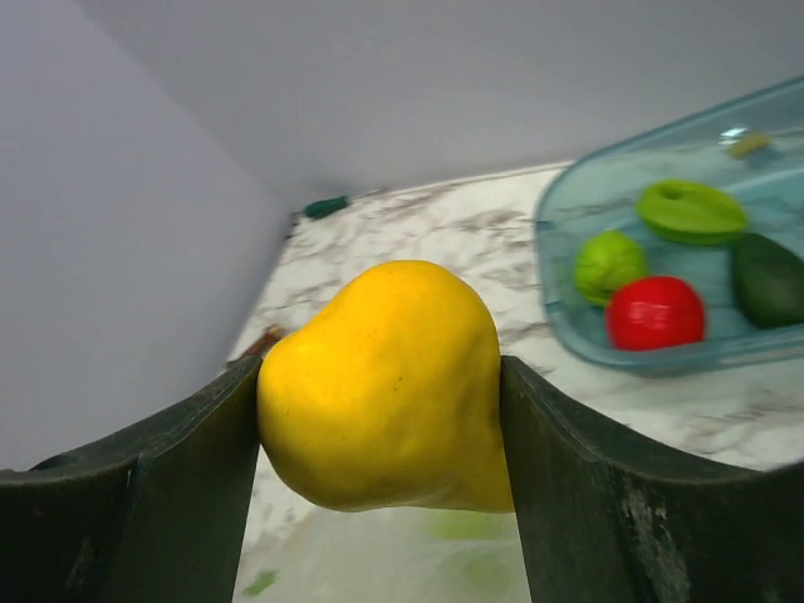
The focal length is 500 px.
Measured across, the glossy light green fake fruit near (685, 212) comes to 5.6 centimeters.
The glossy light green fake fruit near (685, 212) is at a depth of 45.7 centimeters.
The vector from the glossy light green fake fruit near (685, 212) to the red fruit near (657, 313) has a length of 13.1 centimeters.
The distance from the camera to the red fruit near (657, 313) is 38.8 centimeters.
